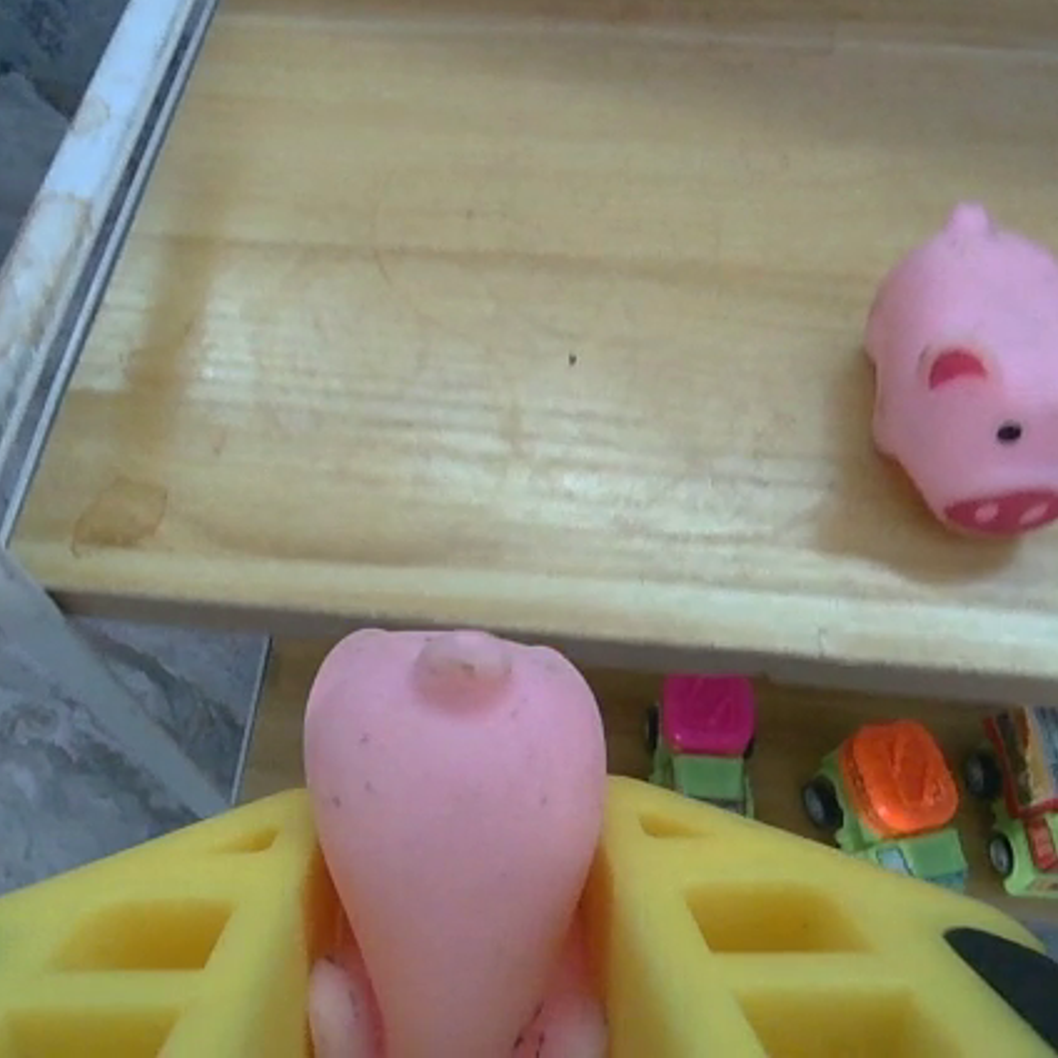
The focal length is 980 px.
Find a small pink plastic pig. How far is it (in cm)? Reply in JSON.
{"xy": [1001, 390], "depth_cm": 13.2}
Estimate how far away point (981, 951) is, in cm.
6.0
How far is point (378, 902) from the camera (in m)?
0.076
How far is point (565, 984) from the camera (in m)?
0.079
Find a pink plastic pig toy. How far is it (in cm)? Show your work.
Location: (452, 744)
Opposite edges: (320, 844), (597, 844)
Apparent size = 597 - 320 = 277 px
True size ~ 2.2 cm
Distance = focal length * true size / apparent size = 980 * 2.2 / 277 = 7.8 cm
